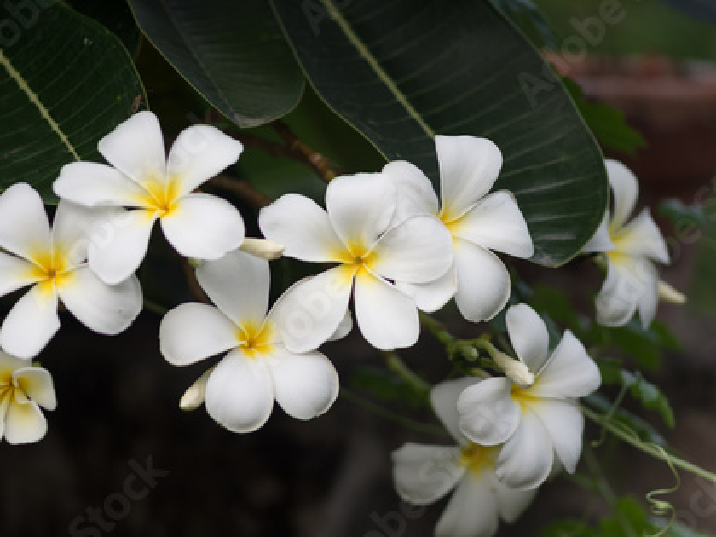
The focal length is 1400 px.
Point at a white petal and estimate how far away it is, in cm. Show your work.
Position in the image: (98, 186)
Opposite edges: (55, 179), (147, 195)
Size in the image = √((147 - 55)² + (195 - 179)²) = 93 px
Actual size ≈ 3.3 cm
Distance from the camera = focal length × actual size / size in the image = 1400 × 3.3 / 93 = 49.7 cm
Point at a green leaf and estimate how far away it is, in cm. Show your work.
Position in the image: (606, 121)
Opposite edges: (561, 79), (636, 150)
Size in the image = √((636 - 561)² + (150 - 79)²) = 103 px
Actual size ≈ 5.0 cm
Distance from the camera = focal length × actual size / size in the image = 1400 × 5.0 / 103 = 68.0 cm
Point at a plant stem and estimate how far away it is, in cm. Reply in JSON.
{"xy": [660, 452], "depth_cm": 58.8}
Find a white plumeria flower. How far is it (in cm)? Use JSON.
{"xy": [40, 271], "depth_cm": 50.4}
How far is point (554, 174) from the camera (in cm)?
56.8
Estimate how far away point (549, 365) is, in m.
0.546
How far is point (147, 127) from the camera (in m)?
0.511
